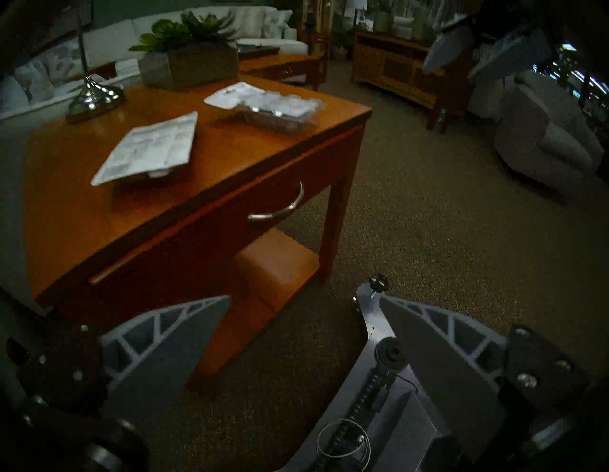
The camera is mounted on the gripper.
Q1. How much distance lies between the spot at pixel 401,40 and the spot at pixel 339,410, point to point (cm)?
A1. 316.2cm

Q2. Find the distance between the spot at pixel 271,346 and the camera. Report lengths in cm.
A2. 70.1cm

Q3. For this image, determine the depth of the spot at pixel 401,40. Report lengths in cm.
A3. 212.9cm

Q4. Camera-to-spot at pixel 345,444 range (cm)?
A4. 42.8cm

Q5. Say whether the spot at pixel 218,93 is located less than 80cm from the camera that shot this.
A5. yes

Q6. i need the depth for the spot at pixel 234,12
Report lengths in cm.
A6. 234.2cm

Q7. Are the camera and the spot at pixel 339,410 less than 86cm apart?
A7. yes

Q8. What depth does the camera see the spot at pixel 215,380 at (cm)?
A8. 57.8cm

